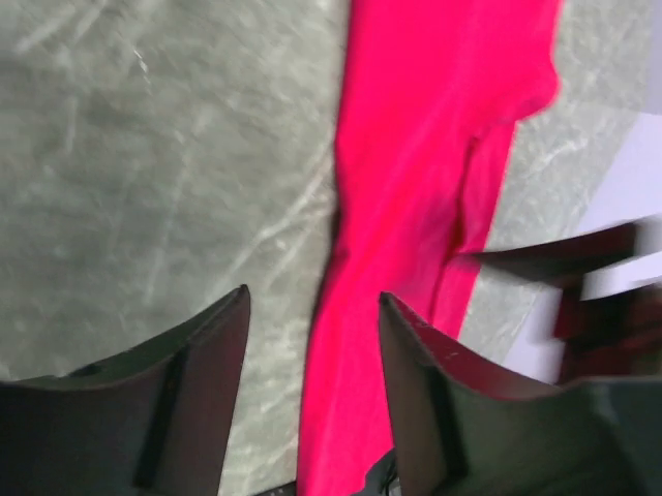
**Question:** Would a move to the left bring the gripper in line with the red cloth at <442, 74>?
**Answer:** No

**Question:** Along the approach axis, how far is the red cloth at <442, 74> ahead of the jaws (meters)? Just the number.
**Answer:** 0.179

